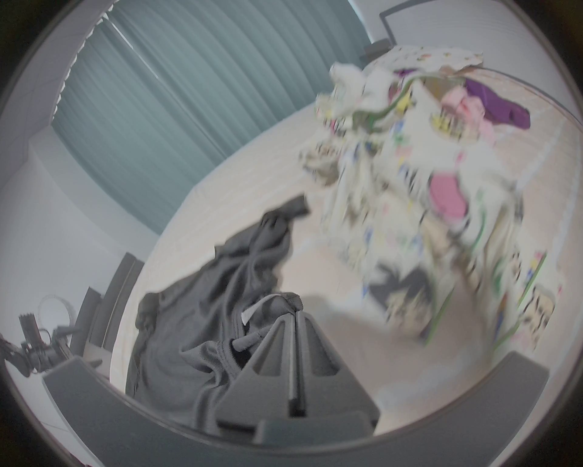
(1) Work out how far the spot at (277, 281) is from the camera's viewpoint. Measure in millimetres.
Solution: 159
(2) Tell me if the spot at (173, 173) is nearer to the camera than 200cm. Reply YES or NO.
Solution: YES
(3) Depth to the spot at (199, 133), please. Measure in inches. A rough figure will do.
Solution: 46
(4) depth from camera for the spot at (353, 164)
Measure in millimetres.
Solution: 124
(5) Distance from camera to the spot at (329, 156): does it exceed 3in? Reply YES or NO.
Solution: YES
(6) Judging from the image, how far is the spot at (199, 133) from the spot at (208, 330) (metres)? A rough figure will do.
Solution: 1.62
